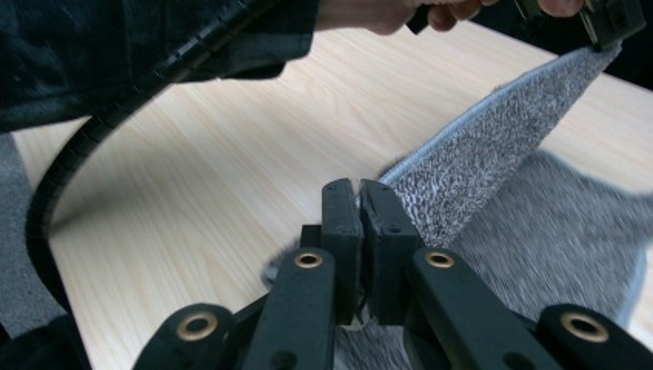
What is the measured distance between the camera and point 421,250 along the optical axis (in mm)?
74

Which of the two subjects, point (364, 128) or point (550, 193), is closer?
point (550, 193)

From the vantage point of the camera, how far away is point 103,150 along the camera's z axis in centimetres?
26.1

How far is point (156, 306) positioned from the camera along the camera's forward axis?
177mm

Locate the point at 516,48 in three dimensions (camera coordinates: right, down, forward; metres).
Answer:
(0.275, -0.196, 0.479)

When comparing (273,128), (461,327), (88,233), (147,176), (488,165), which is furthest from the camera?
(273,128)

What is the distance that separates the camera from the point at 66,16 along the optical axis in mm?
124

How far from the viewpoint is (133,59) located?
0.471 feet

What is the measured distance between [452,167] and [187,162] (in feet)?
0.64

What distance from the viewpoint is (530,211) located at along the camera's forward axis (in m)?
0.25

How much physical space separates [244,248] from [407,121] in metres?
0.20

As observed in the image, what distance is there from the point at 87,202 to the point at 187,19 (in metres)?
0.15

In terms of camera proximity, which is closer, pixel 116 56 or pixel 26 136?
pixel 116 56

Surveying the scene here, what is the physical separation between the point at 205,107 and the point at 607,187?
0.35 metres

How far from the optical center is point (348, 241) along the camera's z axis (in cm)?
7.7

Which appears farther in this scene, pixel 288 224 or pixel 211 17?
pixel 288 224

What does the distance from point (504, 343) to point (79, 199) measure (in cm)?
26.1

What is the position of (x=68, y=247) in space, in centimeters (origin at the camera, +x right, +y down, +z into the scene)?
(-15.3, 3.7, 19.8)

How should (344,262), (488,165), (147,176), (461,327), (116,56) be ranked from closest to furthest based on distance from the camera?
(461,327), (344,262), (116,56), (488,165), (147,176)

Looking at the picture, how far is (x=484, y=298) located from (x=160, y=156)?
25.9 cm

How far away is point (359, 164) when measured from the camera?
271 millimetres

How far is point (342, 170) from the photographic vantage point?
0.869 ft

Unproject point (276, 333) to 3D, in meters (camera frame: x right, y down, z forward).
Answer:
(-0.008, 0.023, 0.051)
